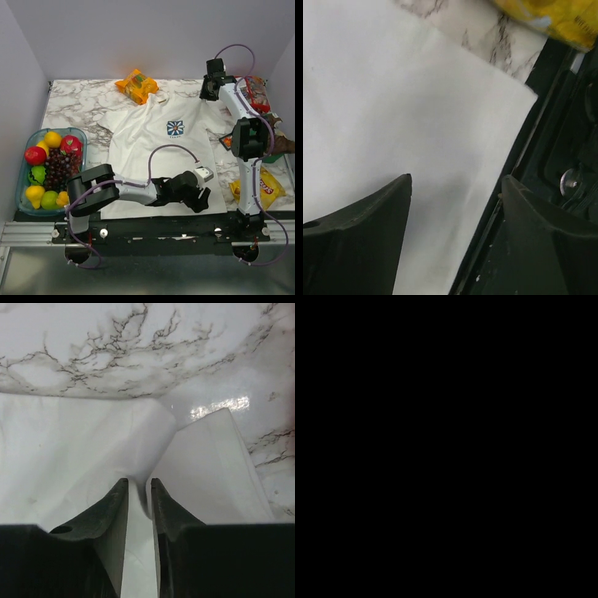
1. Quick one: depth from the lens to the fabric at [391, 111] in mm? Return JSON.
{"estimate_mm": 161}
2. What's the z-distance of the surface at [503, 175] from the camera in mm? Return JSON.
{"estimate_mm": 198}
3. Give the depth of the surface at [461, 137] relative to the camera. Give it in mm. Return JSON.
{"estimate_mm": 180}
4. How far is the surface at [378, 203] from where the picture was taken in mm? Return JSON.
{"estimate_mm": 100}
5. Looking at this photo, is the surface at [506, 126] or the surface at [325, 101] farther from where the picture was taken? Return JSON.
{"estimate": "surface at [506, 126]"}
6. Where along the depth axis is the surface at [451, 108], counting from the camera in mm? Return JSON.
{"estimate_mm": 178}
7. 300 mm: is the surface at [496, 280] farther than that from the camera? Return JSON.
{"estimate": false}
